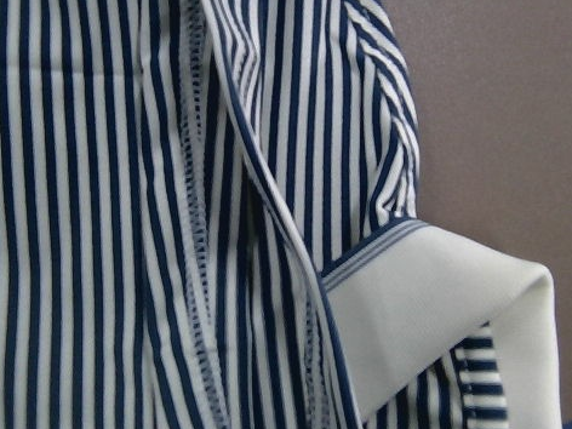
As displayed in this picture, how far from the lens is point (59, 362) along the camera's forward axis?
0.159 m

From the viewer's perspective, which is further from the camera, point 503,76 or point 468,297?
point 503,76

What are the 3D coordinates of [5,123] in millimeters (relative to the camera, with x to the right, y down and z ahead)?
(-85, -28, 165)

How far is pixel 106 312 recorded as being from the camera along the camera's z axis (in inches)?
6.46

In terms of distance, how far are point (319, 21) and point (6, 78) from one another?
3.88 inches

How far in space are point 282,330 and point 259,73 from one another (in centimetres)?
8.0

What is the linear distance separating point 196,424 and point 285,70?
0.363 ft

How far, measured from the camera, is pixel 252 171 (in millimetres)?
166

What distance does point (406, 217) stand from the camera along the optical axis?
17.1cm

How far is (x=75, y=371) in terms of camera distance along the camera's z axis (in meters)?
0.160

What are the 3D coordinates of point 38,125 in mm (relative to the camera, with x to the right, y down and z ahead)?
(-75, -27, 166)

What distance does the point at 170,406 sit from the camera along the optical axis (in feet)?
0.523

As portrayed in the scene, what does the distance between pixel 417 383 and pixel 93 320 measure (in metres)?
0.098

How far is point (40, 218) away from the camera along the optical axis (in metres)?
0.165

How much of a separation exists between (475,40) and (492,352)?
101mm

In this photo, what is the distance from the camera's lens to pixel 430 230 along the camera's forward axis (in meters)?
0.167

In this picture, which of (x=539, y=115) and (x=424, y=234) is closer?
(x=424, y=234)

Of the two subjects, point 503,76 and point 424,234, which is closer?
point 424,234

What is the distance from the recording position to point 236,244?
17.0cm

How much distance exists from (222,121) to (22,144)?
6.1cm

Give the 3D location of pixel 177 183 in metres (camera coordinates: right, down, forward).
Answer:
(-0.033, -0.010, 0.171)
